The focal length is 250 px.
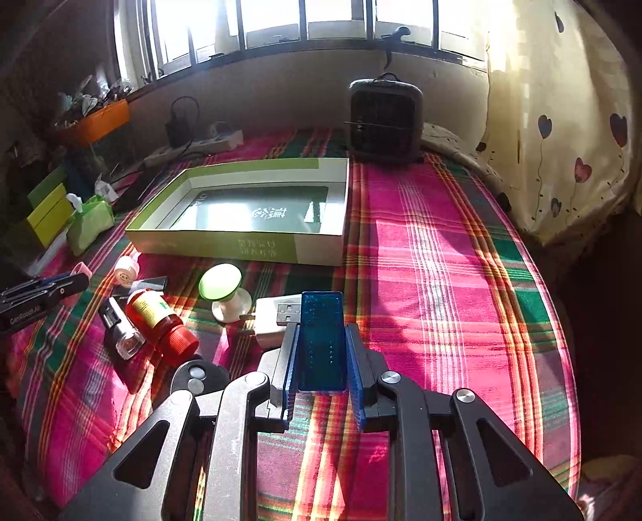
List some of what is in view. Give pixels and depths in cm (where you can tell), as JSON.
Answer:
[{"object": "black round remote", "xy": [197, 379], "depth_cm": 12.7}, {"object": "curtain", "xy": [562, 120]}, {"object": "red bottle", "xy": [161, 325], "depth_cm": 13.6}, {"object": "green-topped knob", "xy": [223, 293], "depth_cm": 15.7}, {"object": "white charger", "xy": [269, 321], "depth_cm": 15.4}, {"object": "dark small heater", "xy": [385, 120], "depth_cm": 29.6}]

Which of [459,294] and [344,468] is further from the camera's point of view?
[459,294]

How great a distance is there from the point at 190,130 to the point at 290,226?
457 millimetres

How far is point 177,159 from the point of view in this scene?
440mm

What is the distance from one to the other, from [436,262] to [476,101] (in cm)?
45.4

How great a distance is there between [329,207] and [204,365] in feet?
0.656

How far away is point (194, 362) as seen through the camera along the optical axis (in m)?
0.135

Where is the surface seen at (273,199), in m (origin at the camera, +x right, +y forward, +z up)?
(-0.054, 0.282, 0.082)

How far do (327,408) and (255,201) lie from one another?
0.238 meters

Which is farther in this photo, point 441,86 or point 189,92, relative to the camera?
point 189,92

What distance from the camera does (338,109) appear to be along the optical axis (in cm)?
45.4

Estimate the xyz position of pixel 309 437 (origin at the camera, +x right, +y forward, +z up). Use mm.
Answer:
(-6, 120, -98)

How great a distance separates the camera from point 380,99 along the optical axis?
277mm

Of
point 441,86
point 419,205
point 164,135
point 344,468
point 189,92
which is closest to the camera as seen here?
point 344,468

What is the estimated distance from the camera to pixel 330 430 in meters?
0.122

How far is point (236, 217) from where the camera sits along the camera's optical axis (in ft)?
0.867

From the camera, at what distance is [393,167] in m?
0.340

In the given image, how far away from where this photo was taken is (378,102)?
0.926 feet
